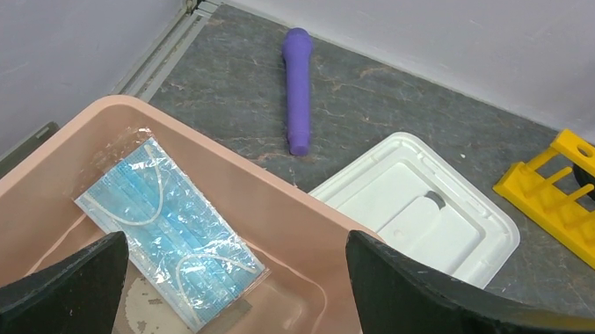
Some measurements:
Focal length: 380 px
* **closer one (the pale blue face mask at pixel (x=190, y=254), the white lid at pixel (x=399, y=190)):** The pale blue face mask
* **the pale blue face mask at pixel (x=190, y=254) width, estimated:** 93 millimeters
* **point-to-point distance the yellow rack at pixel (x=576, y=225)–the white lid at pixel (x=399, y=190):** 257 millimeters
